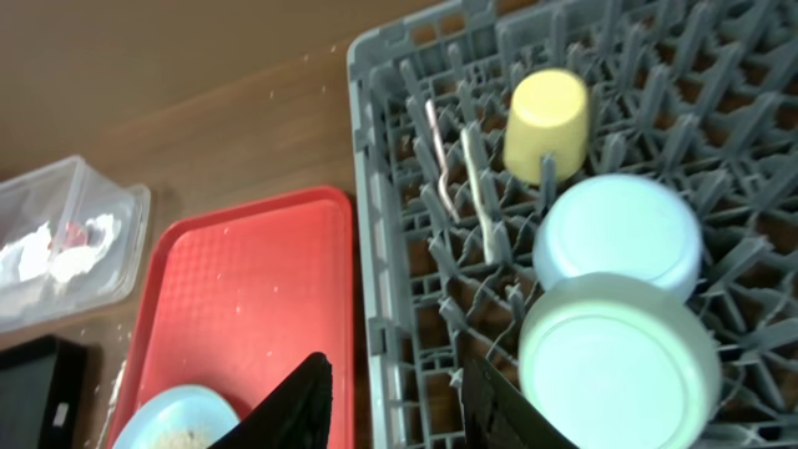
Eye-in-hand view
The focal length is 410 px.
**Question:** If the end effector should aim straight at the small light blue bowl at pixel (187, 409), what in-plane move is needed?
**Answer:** left by 23 cm and down by 29 cm

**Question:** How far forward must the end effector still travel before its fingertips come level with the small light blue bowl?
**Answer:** 24 cm

